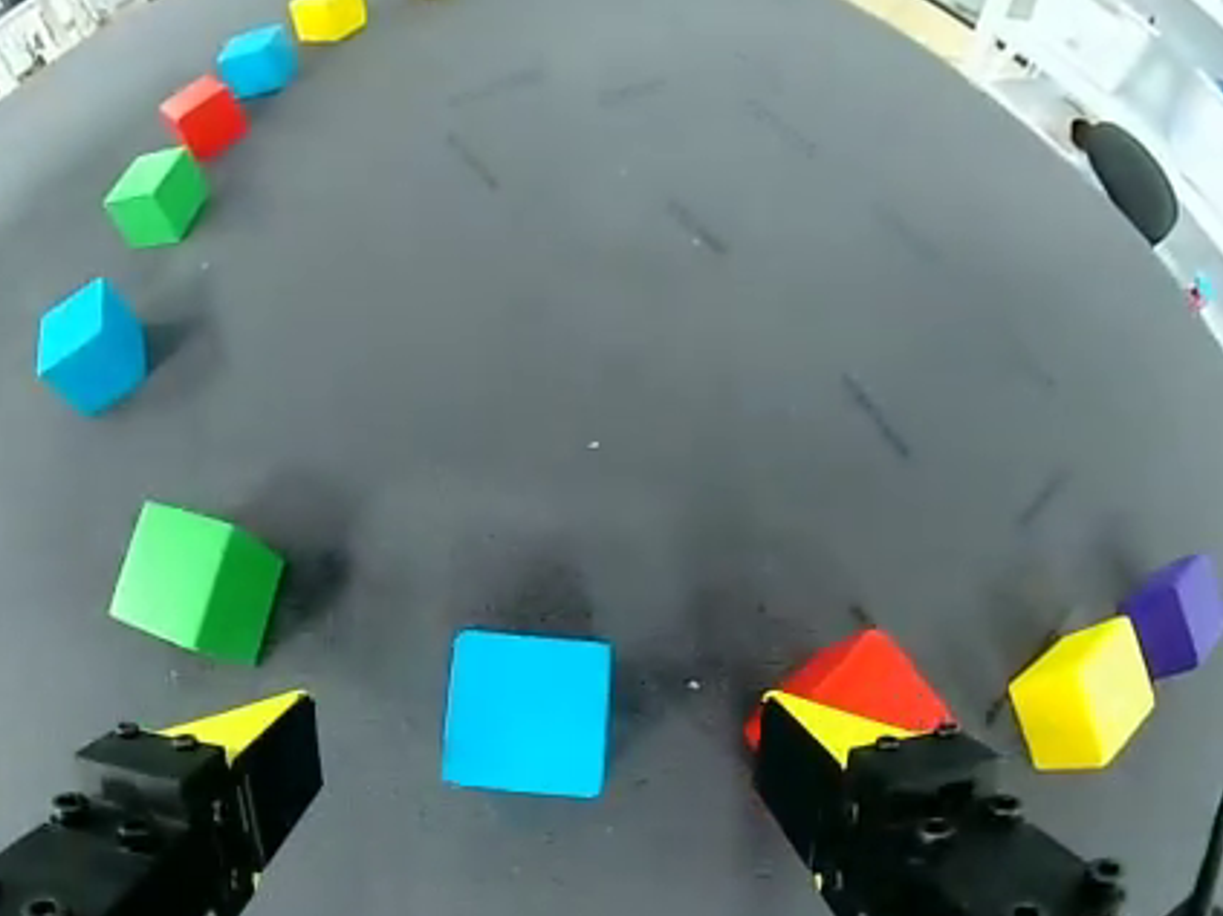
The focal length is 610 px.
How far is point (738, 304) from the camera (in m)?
0.18
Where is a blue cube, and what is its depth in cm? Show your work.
Position in the image: (533, 709)
Endpoints: (447, 706), (611, 722)
Apparent span = sqrt((611 - 447)**2 + (722 - 706)**2) = 165 px
True span ~ 3.0 cm
Distance from the camera = focal length * true span / apparent span = 610 * 3.0 / 165 = 11.1 cm
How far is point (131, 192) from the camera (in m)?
0.17
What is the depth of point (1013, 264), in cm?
19.2
